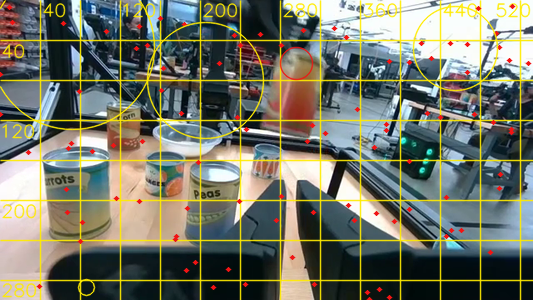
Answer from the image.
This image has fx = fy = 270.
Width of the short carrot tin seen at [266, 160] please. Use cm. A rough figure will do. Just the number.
6
